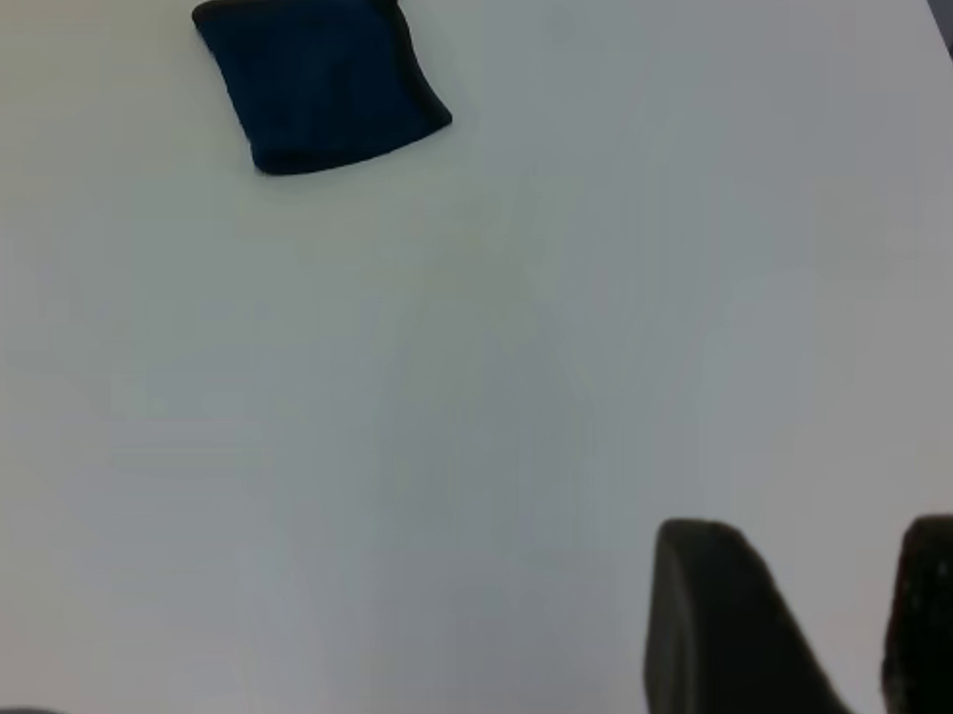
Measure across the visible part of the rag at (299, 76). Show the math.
Actual size ≈ 10.1 cm
Opposite edges: (229, 97), (412, 44)
Apparent size = √((412 - 229)² + (97 - 44)²) = 191 px
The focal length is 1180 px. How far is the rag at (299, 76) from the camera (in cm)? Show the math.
Depth = focal length · actual size / apparent size = 1180 · 10.1 / 191 = 62.4 cm
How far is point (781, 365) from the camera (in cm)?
52.9
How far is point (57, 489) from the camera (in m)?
0.501
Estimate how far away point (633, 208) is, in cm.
57.5
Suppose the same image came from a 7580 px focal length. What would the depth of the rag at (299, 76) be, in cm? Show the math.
Depth = focal length · actual size / apparent size = 7580 · 10.1 / 191 = 400.8 cm
